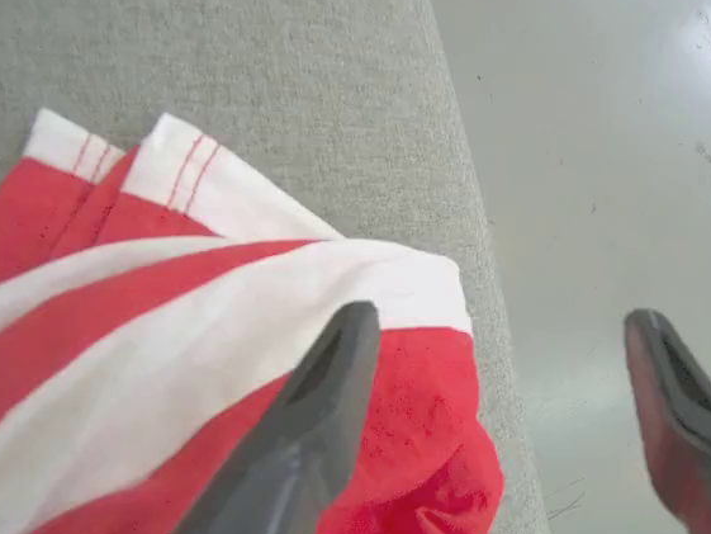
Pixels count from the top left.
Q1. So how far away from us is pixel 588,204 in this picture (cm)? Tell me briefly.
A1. The distance between the lens and pixel 588,204 is 72.5 cm.

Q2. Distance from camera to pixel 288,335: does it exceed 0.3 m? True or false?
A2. false

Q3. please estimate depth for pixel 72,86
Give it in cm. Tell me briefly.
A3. The distance from the camera to pixel 72,86 is 18.0 cm.

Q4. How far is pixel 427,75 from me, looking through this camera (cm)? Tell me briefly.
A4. Looking through the camera, pixel 427,75 is about 23.7 cm away.

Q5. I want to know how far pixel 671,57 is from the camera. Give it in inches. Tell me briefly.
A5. Along the camera's viewing axis, pixel 671,57 is 33.4 in out.

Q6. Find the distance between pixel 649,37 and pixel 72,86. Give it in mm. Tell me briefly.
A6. Pixel 649,37 and pixel 72,86 are 873 mm apart.

